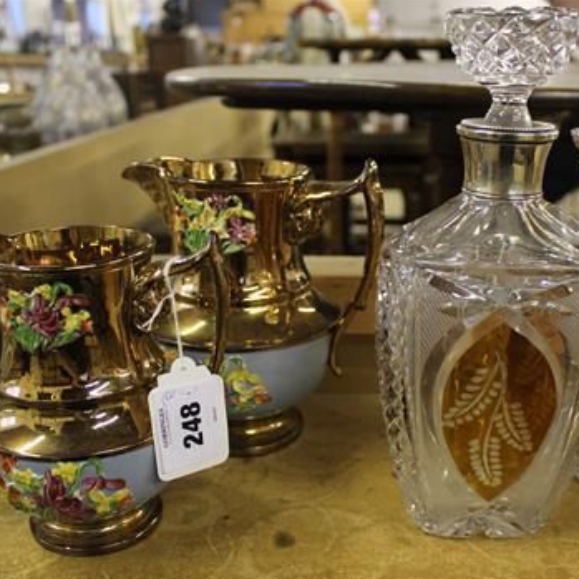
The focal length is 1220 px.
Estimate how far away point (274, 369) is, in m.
0.69
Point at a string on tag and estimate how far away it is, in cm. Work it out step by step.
Position in the image: (173, 307)
Edges: (168, 259), (175, 362)
Size in the image = √((175 − 168)² + (362 − 259)²) = 103 px
Physical size ≈ 5.1 cm
Distance = focal length × physical size / size in the image = 1220 × 5.1 / 103 = 60.4 cm
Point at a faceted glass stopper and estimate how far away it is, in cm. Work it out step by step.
Position in the image: (513, 53)
Edges: (471, 77), (578, 12)
Size in the image = √((578 − 471)² + (77 − 12)²) = 125 px
Physical size ≈ 5.9 cm
Distance = focal length × physical size / size in the image = 1220 × 5.9 / 125 = 57.6 cm
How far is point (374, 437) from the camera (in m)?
0.75
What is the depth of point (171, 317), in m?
0.68
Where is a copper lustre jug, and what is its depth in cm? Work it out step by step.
Position in the image: (73, 375)
Edges: (63, 229), (83, 551)
Size in the image = √((83 − 63)² + (551 − 229)²) = 323 px
Physical size ≈ 15.6 cm
Distance = focal length × physical size / size in the image = 1220 × 15.6 / 323 = 58.9 cm
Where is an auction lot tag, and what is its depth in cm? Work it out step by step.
Position in the image: (188, 420)
Edges: (184, 475), (189, 359)
Size in the image = √((189 − 184)² + (475 − 359)²) = 116 px
Physical size ≈ 5.7 cm
Distance = focal length × physical size / size in the image = 1220 × 5.7 / 116 = 59.9 cm
